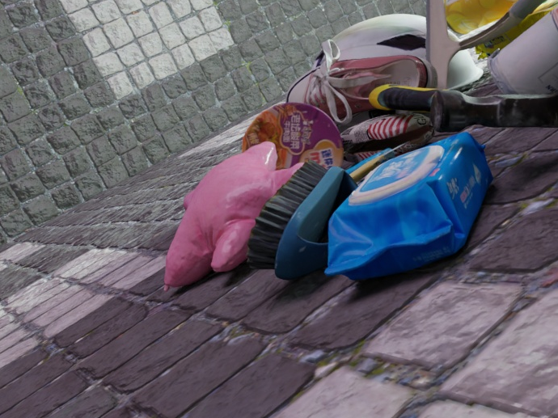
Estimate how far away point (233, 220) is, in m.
0.69
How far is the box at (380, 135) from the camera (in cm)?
83.2
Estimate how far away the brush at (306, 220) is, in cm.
57.9
